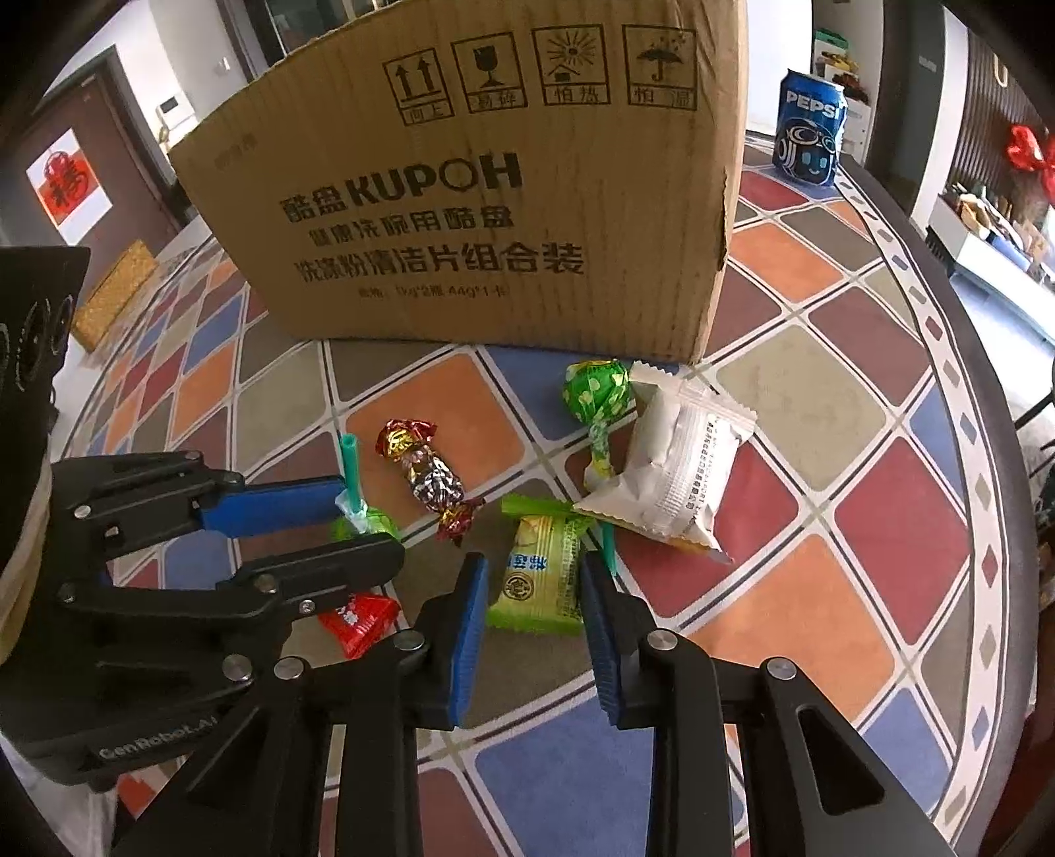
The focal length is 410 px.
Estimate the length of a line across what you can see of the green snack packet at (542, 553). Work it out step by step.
Actual size ≈ 4.1 cm
Edge pixels: (532, 631), (549, 499)
Size in pixels = sqrt((549 - 532)^2 + (631 - 499)^2) = 133 px
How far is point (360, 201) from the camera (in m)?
0.11
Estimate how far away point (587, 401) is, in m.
0.14
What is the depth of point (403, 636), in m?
0.08
